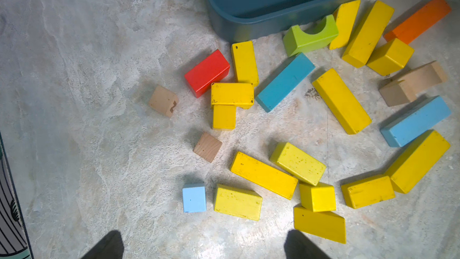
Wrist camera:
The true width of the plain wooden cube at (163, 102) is 3.3 centimetres.
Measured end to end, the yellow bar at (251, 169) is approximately 9.0 centimetres.
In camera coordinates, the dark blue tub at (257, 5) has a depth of 27.0 centimetres.
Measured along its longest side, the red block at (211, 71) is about 6.0 centimetres.
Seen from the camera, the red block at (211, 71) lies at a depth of 23.9 centimetres.
